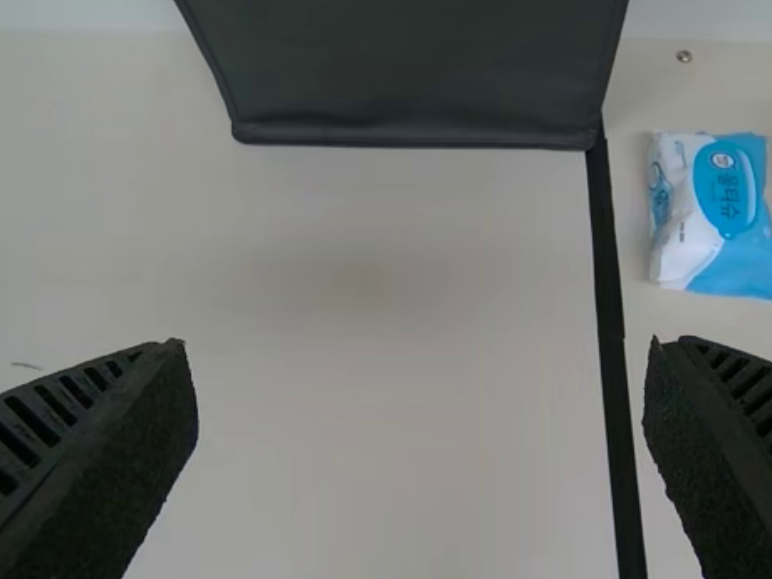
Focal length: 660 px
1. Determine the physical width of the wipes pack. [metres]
0.082 m
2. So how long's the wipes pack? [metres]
0.118 m
